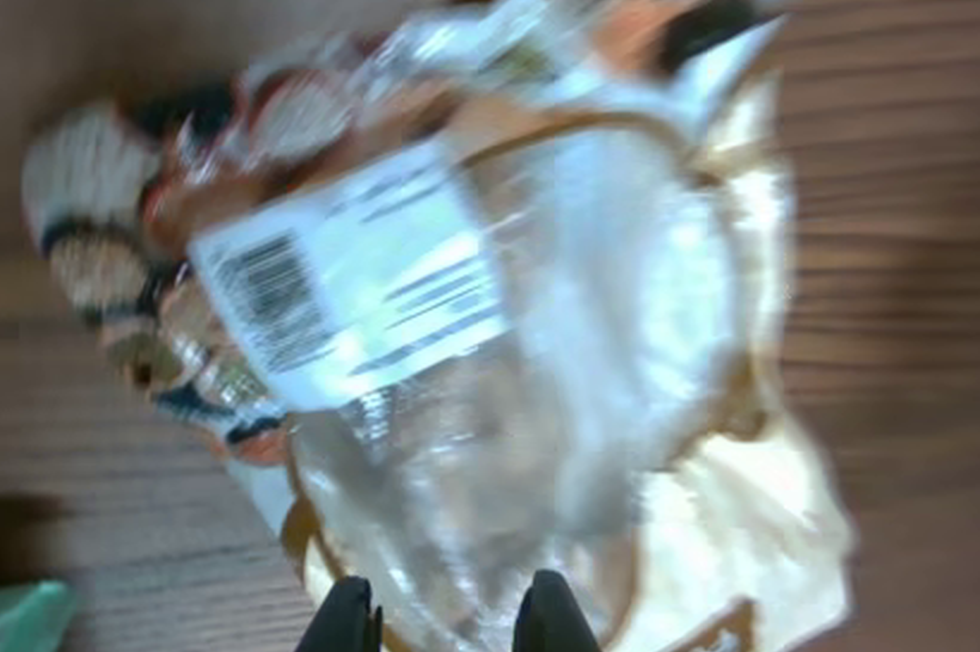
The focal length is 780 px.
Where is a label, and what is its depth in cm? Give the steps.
Position in the image: (350, 278)
Edge pixels: (236, 334), (481, 232)
Apparent span = √((481 - 236)² + (334 - 232)²) = 265 px
Physical span ≈ 5.2 cm
Distance from the camera = focal length · physical span / apparent span = 780 · 5.2 / 265 = 15.3 cm
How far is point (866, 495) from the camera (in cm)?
23.6
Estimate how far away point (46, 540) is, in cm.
17.6
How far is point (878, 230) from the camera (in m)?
0.204
